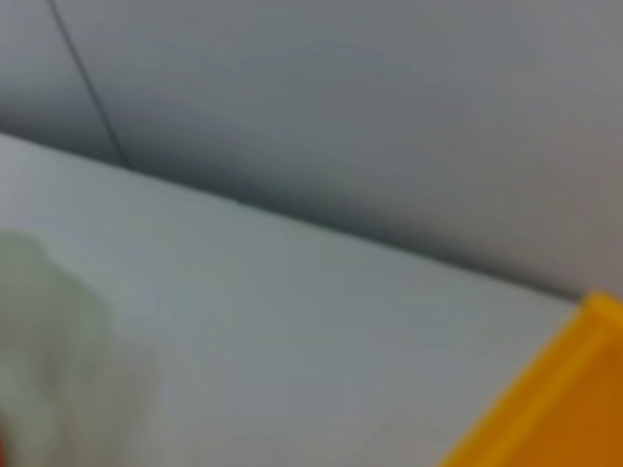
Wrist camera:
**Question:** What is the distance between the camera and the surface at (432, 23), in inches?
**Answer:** The surface at (432, 23) sits about 16 in away.

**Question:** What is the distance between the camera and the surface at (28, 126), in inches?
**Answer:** The surface at (28, 126) sits about 26 in away.

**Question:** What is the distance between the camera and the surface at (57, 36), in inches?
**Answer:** The surface at (57, 36) sits about 23 in away.

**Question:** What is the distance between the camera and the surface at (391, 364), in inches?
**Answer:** The surface at (391, 364) sits about 18 in away.

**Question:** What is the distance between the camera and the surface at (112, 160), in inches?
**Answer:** The surface at (112, 160) sits about 25 in away.

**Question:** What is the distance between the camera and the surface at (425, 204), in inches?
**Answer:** The surface at (425, 204) sits about 20 in away.

